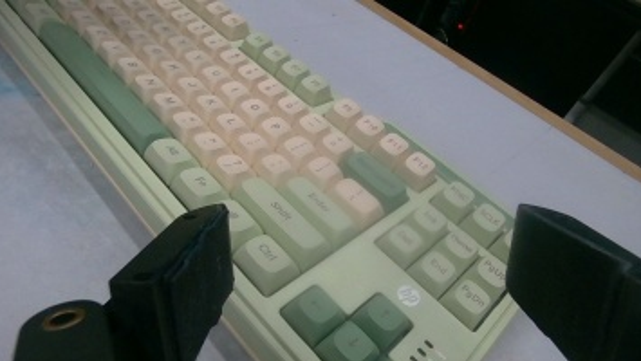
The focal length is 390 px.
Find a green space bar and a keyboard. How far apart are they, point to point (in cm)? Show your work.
Green space bar: pixel (136, 121), depth ≈ 18.8 cm
Keyboard: pixel (369, 311), depth ≈ 15.0 cm
Gap in the image plane ≈ 13.6 cm
Depth gap = 18.8 - 15.0 = 3.8 cm
Total distance = √(gap in the image plane² + depth gap²) = √(13.6² + 3.8²) = 14.1 cm
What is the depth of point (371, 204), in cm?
18.8
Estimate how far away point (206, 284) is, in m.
0.083
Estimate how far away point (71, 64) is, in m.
0.209
